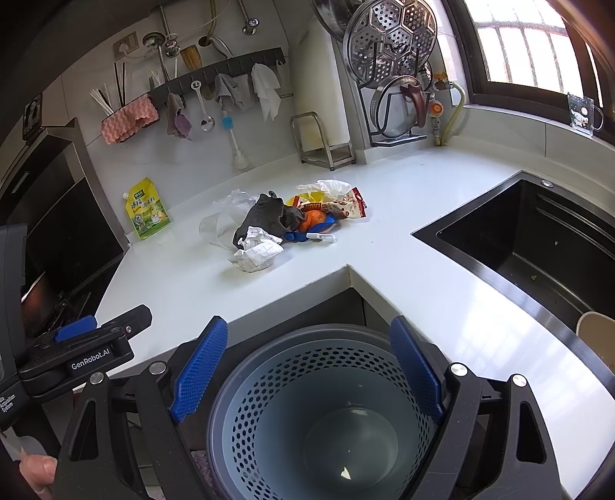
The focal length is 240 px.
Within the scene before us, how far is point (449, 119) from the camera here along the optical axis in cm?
51.9

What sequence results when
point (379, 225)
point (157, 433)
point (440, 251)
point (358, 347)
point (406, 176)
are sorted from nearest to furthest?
point (157, 433), point (440, 251), point (358, 347), point (379, 225), point (406, 176)

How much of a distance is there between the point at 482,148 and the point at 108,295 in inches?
41.37

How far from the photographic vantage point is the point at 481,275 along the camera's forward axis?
19.9 centimetres

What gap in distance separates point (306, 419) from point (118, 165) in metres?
0.870

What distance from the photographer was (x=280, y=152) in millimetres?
735

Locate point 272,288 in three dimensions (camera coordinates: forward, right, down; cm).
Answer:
(27.4, -4.3, 3.1)

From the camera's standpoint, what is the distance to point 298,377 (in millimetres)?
332

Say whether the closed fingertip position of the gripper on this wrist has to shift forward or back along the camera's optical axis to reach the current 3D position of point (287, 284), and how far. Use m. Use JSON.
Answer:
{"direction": "forward", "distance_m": 0.144}

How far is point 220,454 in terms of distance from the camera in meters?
0.190

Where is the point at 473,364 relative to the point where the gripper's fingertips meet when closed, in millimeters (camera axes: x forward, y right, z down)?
(7, 124, 41)

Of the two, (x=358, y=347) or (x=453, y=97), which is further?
(x=453, y=97)

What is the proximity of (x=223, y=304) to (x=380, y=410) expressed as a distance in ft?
1.013

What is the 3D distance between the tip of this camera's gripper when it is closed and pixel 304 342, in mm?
182

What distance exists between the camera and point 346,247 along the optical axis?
301 mm

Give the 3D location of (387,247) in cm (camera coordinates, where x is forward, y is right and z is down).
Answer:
(27.9, 9.6, -1.9)

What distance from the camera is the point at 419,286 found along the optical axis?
216 millimetres

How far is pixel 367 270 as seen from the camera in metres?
0.257

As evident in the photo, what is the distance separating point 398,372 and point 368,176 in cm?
41.2

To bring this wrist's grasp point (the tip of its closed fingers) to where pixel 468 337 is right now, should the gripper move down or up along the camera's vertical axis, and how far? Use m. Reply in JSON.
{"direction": "down", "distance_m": 0.025}

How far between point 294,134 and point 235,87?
0.258m

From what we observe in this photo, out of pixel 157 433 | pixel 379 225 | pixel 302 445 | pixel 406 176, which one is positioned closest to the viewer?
pixel 157 433

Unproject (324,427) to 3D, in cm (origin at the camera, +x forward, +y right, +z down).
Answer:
(36.6, 2.9, 31.1)

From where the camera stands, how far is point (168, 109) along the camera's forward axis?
1.536 ft

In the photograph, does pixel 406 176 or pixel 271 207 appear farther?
pixel 406 176

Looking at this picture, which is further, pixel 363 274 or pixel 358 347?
pixel 358 347

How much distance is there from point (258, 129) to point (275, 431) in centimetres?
79.7
